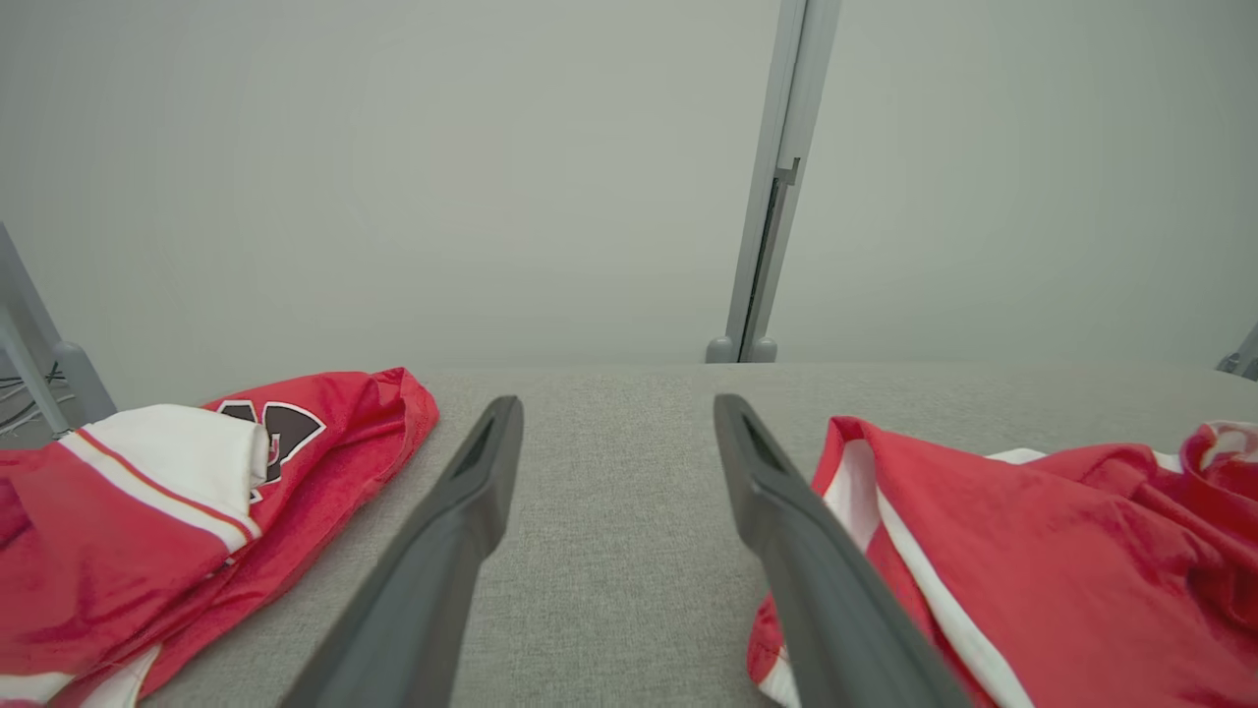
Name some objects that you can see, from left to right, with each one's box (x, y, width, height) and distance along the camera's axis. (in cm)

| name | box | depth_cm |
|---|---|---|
| red jersey | [0, 369, 437, 335] | 18.6 |
| red jersey | [748, 417, 510, 289] | 19.4 |

